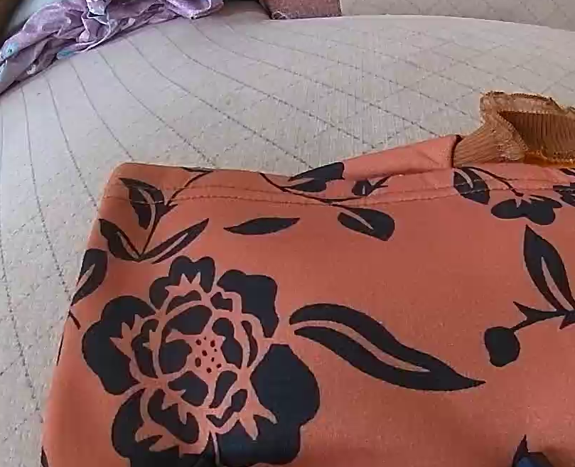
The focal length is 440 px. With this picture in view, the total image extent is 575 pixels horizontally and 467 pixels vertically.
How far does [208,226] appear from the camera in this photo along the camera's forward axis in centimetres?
16.4

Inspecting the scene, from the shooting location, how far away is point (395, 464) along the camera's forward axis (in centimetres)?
9.1

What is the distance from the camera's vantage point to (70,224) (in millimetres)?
226

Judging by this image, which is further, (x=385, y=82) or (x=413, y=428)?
(x=385, y=82)

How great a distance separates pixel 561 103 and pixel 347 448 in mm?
270

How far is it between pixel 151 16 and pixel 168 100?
25.6 cm

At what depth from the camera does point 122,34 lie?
0.496 meters

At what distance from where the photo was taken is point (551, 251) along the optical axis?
0.129 metres

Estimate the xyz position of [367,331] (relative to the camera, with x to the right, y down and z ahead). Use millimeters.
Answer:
(23, 27, 118)

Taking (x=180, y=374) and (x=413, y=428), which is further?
(x=180, y=374)

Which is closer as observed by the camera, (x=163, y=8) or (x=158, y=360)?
(x=158, y=360)

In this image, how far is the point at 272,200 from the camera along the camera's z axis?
0.569ft

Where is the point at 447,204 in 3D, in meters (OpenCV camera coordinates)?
(0.060, -0.013, 0.157)

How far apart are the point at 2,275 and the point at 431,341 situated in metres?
0.228

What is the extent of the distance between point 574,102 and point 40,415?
352 millimetres

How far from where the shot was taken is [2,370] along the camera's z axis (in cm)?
15.8

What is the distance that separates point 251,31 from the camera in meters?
0.440

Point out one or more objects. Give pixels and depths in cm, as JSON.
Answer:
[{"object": "orange flowered cloth", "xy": [431, 367], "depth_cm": 10.7}]
